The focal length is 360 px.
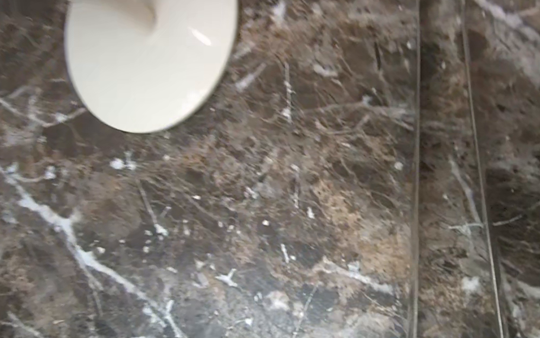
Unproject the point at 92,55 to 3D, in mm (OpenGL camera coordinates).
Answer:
(-123, 75, -284)

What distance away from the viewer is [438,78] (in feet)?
0.608

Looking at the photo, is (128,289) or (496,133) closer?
(496,133)

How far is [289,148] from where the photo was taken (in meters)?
0.219

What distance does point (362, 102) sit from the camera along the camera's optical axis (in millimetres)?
202

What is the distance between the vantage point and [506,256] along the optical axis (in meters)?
0.167

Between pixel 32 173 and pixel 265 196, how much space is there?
19.6 centimetres

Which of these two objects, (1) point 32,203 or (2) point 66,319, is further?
(1) point 32,203

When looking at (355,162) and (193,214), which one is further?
(193,214)

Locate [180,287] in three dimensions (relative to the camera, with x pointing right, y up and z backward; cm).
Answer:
(-5.6, -7.2, -24.6)

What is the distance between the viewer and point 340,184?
20.5 cm

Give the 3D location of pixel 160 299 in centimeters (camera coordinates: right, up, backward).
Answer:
(-7.0, -8.1, -25.2)

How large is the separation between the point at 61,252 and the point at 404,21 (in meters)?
0.279

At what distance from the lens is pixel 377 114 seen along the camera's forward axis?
0.198 meters

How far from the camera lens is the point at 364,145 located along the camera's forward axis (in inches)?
7.88

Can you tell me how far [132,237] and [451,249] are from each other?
206 millimetres

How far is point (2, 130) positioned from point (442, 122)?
1.090ft

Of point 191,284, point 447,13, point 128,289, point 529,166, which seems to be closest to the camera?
point 529,166

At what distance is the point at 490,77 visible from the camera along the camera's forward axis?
17.5 cm

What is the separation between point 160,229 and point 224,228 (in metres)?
0.049

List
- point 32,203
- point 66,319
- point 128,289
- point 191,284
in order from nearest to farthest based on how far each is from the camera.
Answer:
point 191,284
point 128,289
point 66,319
point 32,203

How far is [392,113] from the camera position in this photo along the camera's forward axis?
19.5 cm
